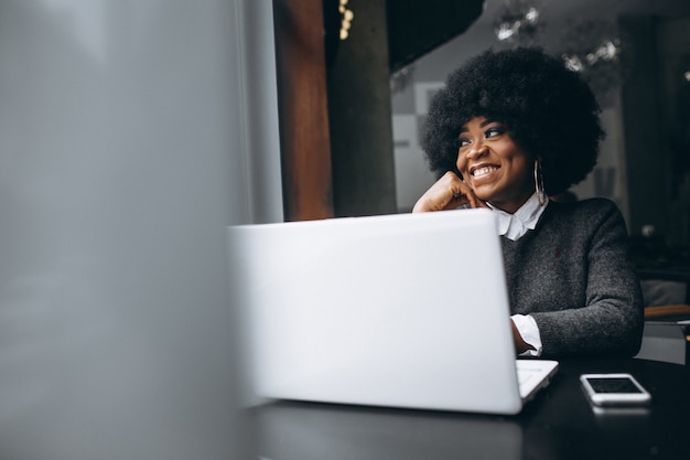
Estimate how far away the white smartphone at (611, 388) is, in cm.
77.7
